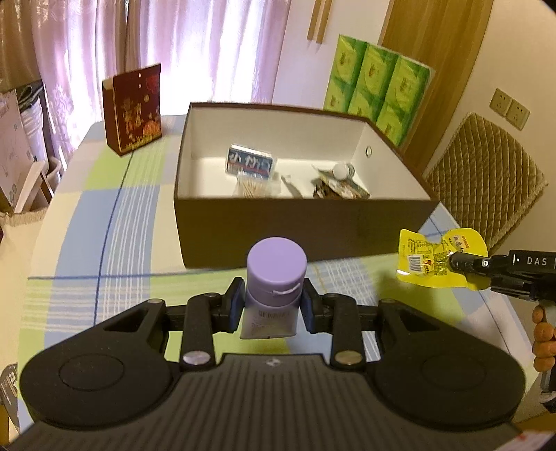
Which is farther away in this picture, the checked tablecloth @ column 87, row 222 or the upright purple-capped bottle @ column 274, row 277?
checked tablecloth
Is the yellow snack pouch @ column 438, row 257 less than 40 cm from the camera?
yes
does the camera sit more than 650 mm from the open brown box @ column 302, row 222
no
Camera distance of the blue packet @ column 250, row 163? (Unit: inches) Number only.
16.5
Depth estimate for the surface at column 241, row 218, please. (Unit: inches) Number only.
10.1
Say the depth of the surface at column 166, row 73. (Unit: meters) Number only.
1.167
